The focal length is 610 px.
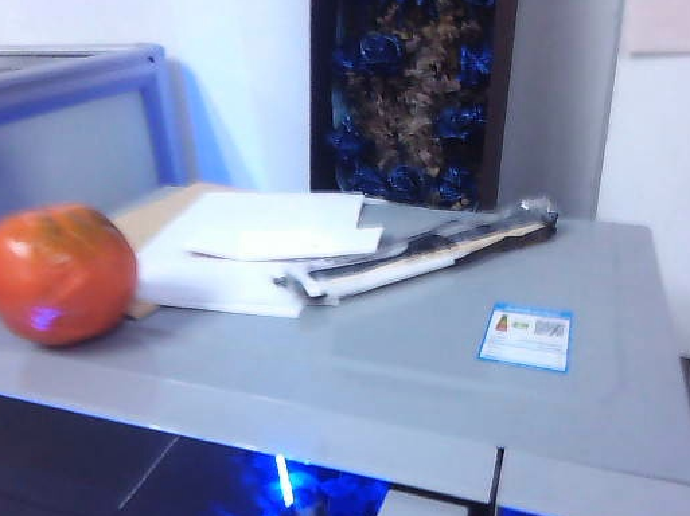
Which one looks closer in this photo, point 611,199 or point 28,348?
point 28,348

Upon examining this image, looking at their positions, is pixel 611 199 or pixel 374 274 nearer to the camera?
pixel 374 274

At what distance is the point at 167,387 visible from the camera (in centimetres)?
30.3

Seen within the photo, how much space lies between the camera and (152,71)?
84.8 centimetres

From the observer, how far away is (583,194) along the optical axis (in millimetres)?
777

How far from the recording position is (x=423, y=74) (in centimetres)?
68.4

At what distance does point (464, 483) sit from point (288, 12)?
2.361 feet

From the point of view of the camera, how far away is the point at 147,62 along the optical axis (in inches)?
33.11

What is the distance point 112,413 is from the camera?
0.29 metres

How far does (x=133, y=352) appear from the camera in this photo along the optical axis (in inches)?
13.10

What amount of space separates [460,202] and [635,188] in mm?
178

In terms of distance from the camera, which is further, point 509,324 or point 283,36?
point 283,36

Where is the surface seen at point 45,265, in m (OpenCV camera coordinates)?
(-0.148, 0.004, 0.308)

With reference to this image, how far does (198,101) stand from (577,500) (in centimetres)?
82.0

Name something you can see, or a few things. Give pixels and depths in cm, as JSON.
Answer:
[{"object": "microwave", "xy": [462, 356], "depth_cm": 31.6}]

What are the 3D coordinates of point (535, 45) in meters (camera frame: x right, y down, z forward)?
(0.227, -0.253, 0.729)

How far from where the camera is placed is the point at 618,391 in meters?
0.28

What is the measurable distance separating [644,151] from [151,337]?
1.527ft
